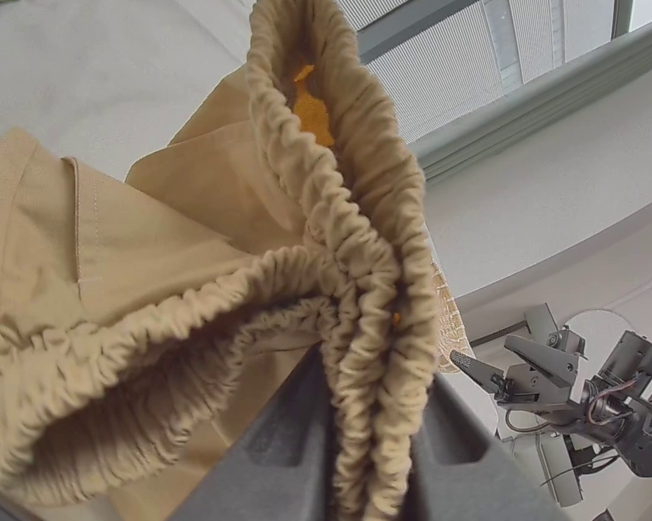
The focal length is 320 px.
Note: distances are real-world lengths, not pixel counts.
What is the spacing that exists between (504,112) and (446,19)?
679 mm

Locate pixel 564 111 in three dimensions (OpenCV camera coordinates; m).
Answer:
(1.482, -0.846, 1.525)

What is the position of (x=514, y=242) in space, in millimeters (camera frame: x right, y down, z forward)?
(1112, -62, 1744)

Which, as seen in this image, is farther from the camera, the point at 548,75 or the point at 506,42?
the point at 548,75

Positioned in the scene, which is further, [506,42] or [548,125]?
[548,125]

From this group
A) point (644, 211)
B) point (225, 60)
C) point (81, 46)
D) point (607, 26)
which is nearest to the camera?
point (81, 46)

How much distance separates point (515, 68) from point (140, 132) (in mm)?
1819

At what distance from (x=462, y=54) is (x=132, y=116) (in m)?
1.523

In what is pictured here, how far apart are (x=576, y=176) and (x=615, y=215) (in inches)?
13.18

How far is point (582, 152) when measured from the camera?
60.17 inches

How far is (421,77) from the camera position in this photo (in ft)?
4.340

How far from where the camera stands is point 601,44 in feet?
3.969

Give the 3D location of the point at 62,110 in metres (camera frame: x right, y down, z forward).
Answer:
(-0.210, -0.102, 0.196)

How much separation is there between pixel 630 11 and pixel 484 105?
114.4 cm

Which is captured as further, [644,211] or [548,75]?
[644,211]

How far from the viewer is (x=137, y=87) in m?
0.264

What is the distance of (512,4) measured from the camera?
3.243 ft

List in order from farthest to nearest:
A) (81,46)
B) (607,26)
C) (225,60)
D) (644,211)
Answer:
1. (644,211)
2. (607,26)
3. (225,60)
4. (81,46)

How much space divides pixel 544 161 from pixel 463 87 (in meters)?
0.739

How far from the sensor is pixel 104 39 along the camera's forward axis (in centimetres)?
23.3

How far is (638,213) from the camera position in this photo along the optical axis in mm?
1487

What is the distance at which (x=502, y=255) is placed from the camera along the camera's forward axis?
70.06 inches

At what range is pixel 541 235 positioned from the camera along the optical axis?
1.670 m
